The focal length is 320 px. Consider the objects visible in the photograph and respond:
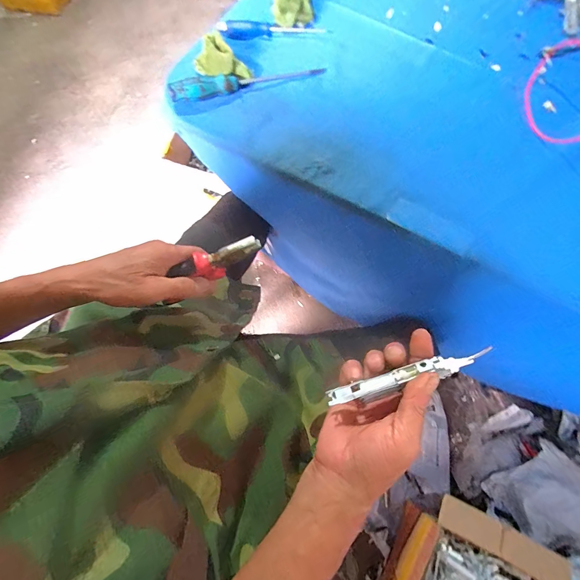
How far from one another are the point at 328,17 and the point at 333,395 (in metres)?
0.658

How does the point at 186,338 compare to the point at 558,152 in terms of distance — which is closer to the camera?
the point at 186,338

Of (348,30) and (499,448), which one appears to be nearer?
(348,30)

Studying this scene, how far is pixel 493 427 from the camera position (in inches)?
32.84

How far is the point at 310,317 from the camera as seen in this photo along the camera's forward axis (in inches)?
41.12

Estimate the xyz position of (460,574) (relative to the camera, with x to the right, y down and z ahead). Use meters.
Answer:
(0.355, 0.592, 0.663)

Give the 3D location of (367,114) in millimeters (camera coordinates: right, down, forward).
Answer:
(124, -281, 510)

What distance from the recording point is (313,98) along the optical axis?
0.519 metres

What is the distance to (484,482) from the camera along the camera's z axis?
2.618ft

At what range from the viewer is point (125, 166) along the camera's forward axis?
3.914 ft

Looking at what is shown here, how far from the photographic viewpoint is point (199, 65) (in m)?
0.514

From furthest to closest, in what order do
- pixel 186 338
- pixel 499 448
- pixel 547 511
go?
pixel 499 448 → pixel 547 511 → pixel 186 338

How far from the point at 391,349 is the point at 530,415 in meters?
0.759

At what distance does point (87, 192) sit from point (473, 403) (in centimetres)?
152.3

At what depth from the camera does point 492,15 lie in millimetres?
584

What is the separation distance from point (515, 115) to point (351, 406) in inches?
20.69

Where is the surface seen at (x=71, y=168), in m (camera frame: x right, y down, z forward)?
(-0.838, -0.467, 1.223)

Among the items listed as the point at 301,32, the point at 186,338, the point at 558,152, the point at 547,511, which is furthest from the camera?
the point at 547,511

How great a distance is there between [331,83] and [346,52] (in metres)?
0.072

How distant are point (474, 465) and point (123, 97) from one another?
6.039 feet

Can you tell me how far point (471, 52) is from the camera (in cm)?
55.0

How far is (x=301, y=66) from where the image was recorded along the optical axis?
1.733 ft

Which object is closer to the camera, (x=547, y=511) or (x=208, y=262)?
(x=208, y=262)
